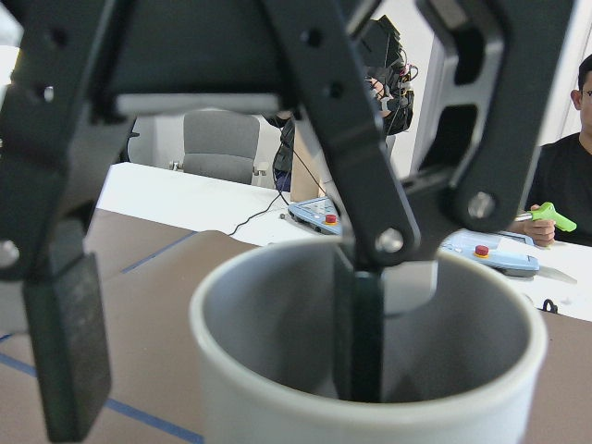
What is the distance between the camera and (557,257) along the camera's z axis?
1091 mm

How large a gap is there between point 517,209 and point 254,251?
0.07 m

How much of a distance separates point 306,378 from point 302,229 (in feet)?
3.23

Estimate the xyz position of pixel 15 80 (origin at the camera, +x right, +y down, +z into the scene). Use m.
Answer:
(-0.053, -0.026, 0.080)

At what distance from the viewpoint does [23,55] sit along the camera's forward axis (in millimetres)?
79

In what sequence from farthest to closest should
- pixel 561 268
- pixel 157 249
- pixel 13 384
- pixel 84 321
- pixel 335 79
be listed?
pixel 561 268, pixel 157 249, pixel 13 384, pixel 84 321, pixel 335 79

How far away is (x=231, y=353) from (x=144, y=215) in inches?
42.86

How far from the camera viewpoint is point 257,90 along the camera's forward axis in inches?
3.50

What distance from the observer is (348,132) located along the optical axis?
0.09 m

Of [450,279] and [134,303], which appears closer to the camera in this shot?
[450,279]

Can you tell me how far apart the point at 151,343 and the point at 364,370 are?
440 millimetres

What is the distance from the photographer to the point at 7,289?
93 millimetres

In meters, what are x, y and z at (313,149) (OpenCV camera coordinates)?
(0.003, -0.015, 0.092)

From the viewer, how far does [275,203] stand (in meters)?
1.33

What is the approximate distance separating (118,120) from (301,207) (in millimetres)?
1112

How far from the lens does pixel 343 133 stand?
85 mm

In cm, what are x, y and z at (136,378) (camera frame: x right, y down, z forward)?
(-16.0, 15.8, 42.6)

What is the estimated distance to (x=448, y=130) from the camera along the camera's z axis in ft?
0.33

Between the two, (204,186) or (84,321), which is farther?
(204,186)

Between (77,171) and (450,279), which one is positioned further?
(450,279)

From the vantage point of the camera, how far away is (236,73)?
88 mm

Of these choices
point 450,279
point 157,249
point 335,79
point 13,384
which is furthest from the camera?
point 157,249

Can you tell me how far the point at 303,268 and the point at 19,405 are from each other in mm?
380
